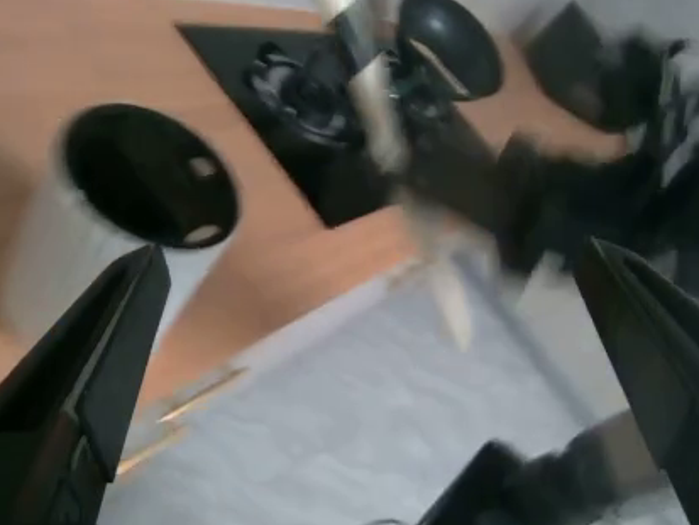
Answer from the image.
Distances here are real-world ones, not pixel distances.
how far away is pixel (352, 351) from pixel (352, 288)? 1.12 m.
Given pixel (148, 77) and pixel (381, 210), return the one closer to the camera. Pixel (148, 77).
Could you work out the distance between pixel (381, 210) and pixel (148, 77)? 0.42 m.
